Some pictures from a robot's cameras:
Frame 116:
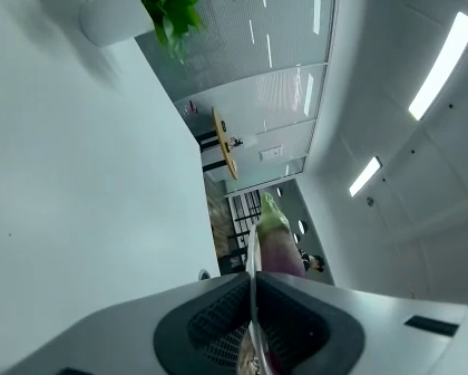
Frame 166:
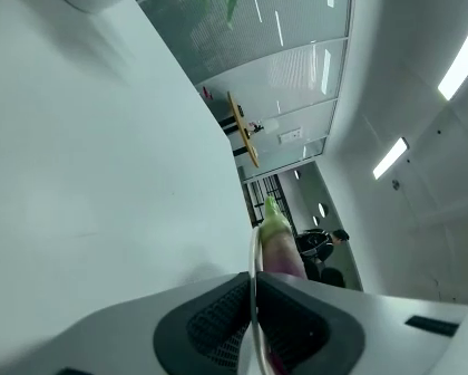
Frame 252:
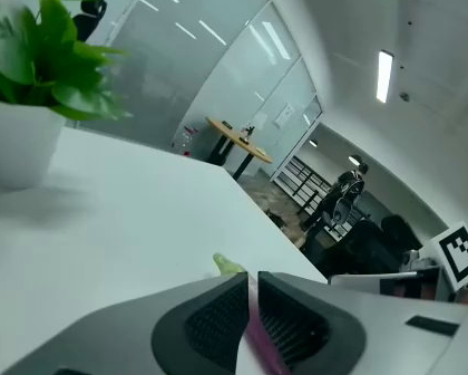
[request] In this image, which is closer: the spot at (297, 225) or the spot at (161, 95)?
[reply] the spot at (161, 95)
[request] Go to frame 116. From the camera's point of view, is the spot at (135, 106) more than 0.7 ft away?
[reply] yes
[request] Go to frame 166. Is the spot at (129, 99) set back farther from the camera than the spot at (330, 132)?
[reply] no
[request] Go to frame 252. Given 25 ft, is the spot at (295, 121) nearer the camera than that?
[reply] yes
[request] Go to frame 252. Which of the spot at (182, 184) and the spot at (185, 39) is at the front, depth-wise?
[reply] the spot at (182, 184)
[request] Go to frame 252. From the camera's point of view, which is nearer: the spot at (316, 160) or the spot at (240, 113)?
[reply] the spot at (240, 113)
